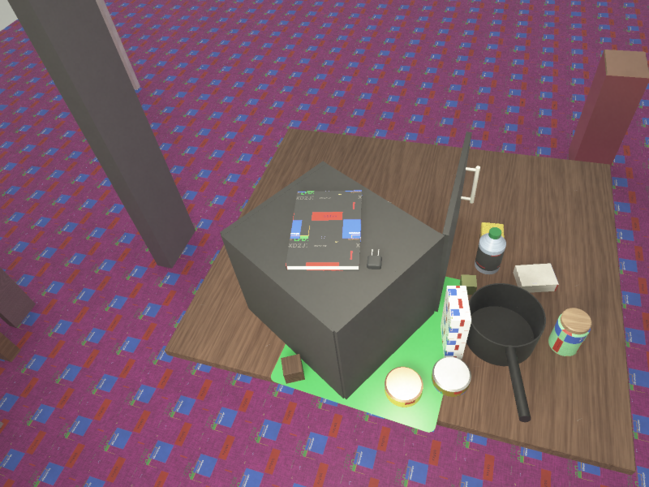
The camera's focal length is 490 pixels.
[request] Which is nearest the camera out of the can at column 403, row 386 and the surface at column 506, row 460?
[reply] can at column 403, row 386
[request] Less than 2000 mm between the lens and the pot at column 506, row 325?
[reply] Yes
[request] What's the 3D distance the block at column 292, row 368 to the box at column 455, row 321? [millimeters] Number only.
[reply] 383
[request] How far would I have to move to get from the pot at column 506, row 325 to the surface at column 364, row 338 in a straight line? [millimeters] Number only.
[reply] 409
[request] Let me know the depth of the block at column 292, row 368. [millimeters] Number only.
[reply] 1132
